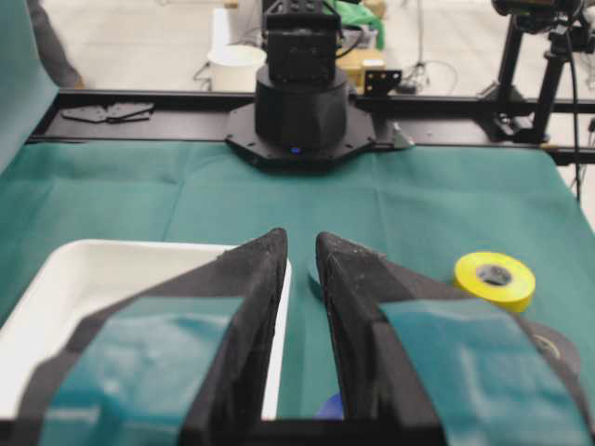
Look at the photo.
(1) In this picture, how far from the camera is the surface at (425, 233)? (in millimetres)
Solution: 612 millimetres
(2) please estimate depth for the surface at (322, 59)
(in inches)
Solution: 28.9 inches
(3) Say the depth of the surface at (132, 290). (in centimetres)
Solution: 52.4 centimetres
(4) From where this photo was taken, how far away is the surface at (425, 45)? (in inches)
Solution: 135.8 inches
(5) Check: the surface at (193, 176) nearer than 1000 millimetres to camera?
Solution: yes
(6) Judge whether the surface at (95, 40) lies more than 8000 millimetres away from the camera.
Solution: no
